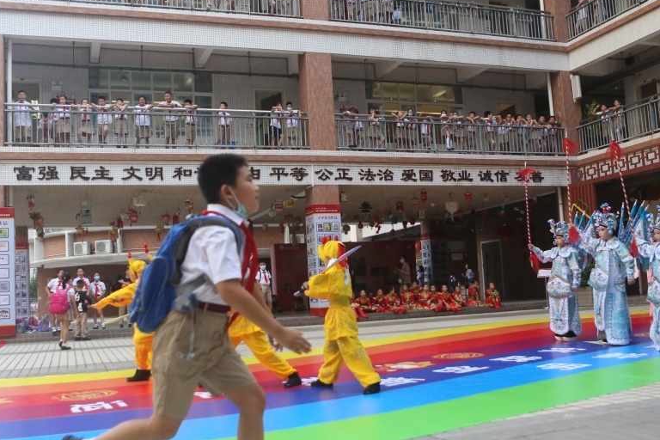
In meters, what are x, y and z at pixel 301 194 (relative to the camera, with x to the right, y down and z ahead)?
(-0.81, -0.71, 20.01)

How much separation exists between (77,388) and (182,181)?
9132mm

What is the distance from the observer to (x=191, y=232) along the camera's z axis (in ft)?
10.6

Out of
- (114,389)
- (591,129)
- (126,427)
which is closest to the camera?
(126,427)

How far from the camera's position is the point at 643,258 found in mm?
9546

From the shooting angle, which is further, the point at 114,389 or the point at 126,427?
the point at 114,389

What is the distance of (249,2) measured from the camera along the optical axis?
18586 millimetres

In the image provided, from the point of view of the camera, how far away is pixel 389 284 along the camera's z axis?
2717 centimetres

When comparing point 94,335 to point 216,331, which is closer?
point 216,331

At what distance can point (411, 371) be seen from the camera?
8538 millimetres

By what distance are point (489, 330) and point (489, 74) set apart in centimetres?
1192

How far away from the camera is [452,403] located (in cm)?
625

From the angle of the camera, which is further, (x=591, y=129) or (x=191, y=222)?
(x=591, y=129)

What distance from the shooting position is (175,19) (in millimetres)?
17430

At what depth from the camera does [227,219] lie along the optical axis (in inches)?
128

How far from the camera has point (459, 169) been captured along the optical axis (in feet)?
65.0

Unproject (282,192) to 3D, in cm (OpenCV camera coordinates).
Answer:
(-135, -76, 2009)

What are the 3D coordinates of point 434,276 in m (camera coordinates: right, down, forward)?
(3.99, 2.16, 27.29)

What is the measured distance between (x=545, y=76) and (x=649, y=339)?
1468 cm

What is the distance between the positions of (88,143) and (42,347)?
194 inches

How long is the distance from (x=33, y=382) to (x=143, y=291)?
6863mm

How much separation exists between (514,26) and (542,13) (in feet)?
3.03

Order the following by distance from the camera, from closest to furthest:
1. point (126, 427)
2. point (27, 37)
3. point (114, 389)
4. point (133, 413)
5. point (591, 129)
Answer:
point (126, 427), point (133, 413), point (114, 389), point (27, 37), point (591, 129)
